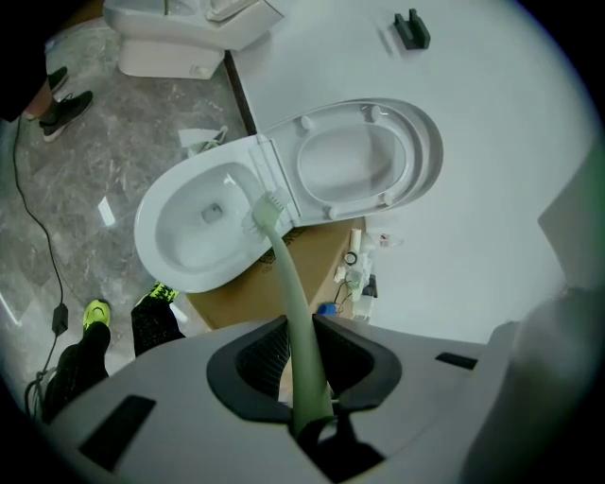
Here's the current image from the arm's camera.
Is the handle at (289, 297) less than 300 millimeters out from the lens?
Yes
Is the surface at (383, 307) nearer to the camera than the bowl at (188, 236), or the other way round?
bowl at (188, 236)
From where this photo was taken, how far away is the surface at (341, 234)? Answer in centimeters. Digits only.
55.8
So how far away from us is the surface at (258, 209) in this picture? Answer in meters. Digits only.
0.259
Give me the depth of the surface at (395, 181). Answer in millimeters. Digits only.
387
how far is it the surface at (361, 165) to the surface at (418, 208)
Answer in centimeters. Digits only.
37.3
